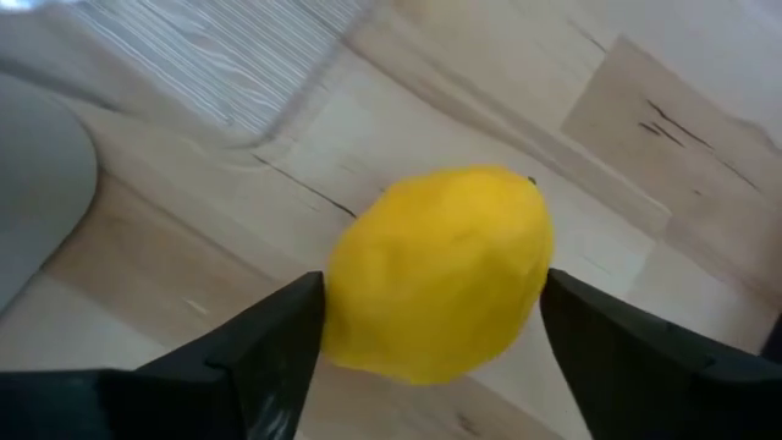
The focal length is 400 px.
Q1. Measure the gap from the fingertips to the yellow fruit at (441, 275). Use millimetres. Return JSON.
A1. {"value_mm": 22}

